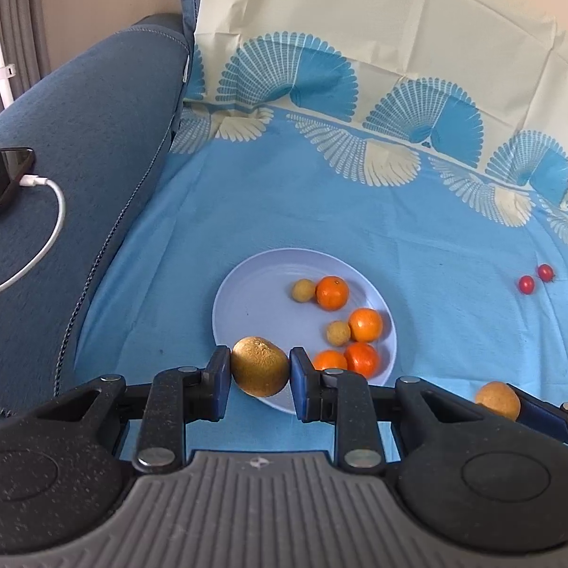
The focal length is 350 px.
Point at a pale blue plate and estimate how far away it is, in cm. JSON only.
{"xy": [253, 285], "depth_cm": 37.5}
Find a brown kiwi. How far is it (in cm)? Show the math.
Position in the image: (260, 366)
Edges: (259, 337), (261, 397)
Size in the image = sqrt((261 - 259)**2 + (397 - 337)**2) = 60 px
True size ~ 2.4 cm
Distance = focal length * true size / size in the image = 350 * 2.4 / 60 = 14.0 cm
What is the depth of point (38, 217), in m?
0.229
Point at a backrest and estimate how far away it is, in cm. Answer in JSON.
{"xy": [413, 49], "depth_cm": 49.5}
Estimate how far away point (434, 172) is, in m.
0.589
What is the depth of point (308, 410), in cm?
9.9
